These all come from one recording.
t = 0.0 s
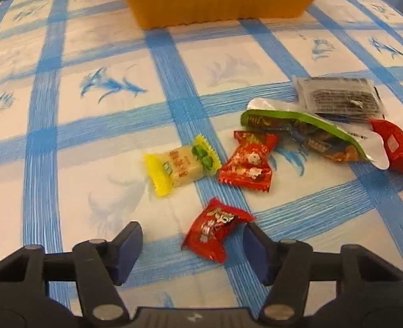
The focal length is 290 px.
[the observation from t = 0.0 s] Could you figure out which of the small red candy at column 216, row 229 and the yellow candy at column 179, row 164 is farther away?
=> The yellow candy, by depth.
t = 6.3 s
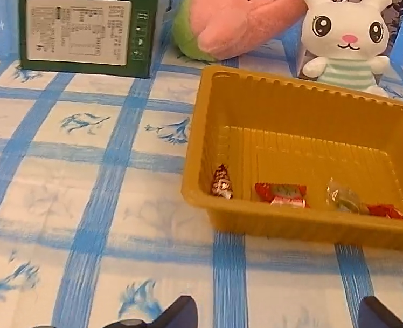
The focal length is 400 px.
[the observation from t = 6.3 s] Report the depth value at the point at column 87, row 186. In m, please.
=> I'd estimate 0.39 m.
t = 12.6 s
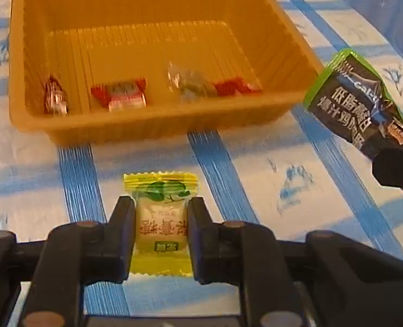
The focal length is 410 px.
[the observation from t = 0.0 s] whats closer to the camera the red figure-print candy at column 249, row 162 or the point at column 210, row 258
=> the point at column 210, row 258
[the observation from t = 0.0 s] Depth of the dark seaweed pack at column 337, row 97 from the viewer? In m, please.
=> 0.22 m from the camera.
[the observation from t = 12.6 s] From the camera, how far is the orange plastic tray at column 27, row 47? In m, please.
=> That's 0.31 m.
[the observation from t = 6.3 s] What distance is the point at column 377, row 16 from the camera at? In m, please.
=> Around 0.49 m.
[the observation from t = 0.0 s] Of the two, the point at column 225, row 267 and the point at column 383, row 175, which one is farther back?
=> The point at column 383, row 175 sits farther back.
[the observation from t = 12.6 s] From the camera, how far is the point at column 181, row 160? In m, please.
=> It's 0.34 m away.
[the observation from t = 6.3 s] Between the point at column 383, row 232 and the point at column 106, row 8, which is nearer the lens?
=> The point at column 383, row 232, I think.
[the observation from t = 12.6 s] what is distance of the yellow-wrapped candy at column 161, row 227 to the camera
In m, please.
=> 0.15 m from the camera.
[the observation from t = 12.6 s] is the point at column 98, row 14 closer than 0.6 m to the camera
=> yes
